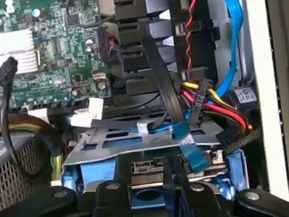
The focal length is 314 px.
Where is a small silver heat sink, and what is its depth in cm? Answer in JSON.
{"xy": [14, 50], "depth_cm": 32.8}
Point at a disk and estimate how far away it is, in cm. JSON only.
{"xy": [147, 168], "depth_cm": 20.1}
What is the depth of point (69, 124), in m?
0.292
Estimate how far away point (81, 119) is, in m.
0.275
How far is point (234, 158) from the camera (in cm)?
19.1
